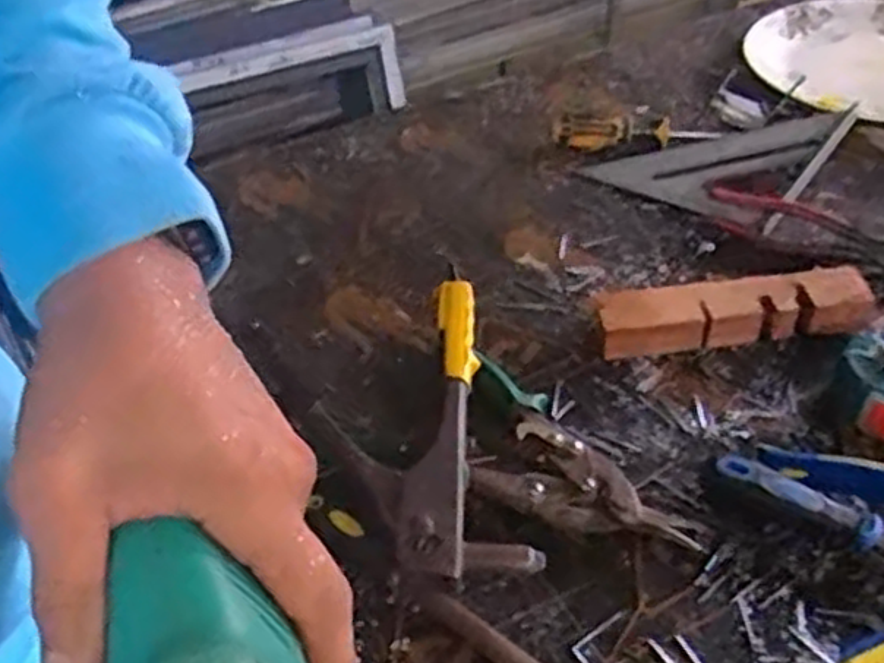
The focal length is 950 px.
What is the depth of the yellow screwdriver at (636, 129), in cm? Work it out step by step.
Edges: (552, 133), (720, 133)
True size across the view ≈ 15.7 cm
Size in pixels = 720 − 552 = 168 px
Distance from the camera = focal length × true size / size in pixels = 950 × 15.7 / 168 = 88.8 cm
